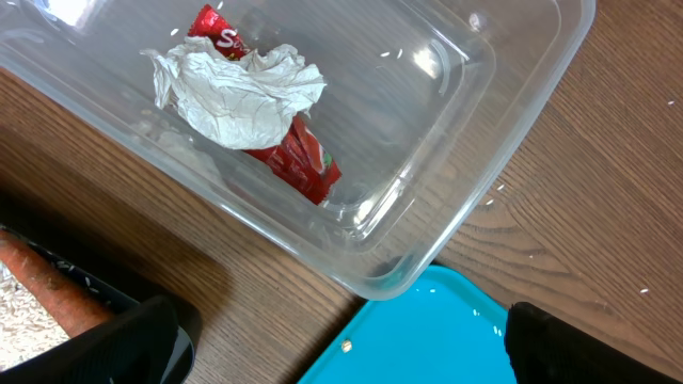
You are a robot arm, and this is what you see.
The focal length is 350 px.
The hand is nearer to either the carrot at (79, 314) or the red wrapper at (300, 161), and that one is the red wrapper.
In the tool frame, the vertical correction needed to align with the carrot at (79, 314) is 0.099 m down.
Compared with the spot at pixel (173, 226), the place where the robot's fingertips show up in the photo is lower.
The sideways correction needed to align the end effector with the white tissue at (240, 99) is 0.059 m to the left.
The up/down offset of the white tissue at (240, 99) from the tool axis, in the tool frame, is 0.033 m up.
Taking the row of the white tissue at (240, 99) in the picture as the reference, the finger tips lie below it.
